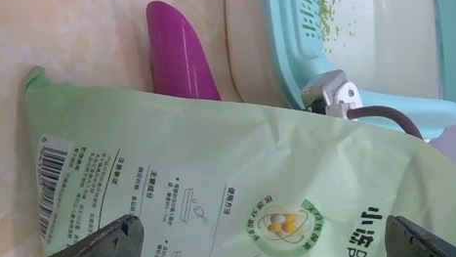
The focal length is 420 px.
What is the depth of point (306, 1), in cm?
42.1
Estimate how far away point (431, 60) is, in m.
0.751
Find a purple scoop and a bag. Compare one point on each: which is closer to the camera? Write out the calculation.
Purple scoop: at (182, 76), depth: about 36.4 cm
Bag: at (263, 189), depth: about 26.4 cm
Comparison: 26.4 < 36.4
Answer: bag
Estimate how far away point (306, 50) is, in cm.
41.1
